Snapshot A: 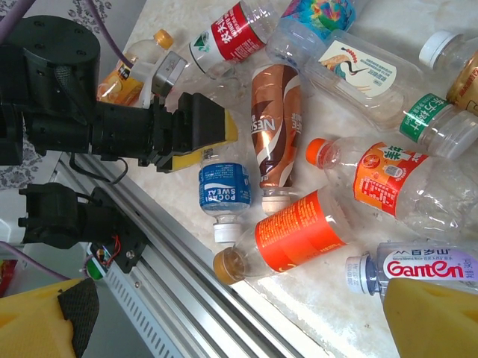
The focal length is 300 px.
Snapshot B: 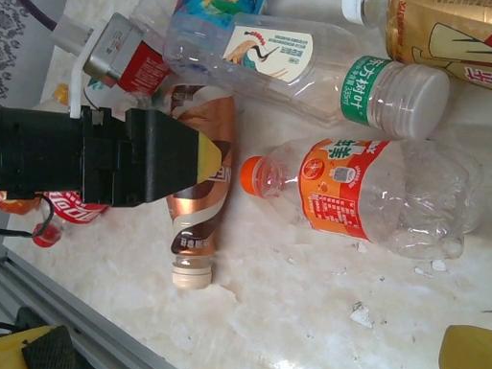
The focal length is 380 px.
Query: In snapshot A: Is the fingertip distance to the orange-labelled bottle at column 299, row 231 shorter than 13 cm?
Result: Nope.
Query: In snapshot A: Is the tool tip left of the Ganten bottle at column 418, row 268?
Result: Yep.
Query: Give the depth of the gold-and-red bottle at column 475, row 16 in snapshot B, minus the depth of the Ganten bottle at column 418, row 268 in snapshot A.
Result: -4.6 cm.
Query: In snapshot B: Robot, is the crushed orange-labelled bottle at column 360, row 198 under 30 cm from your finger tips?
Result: Yep.
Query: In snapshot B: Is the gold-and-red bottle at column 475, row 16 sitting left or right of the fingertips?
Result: Right.
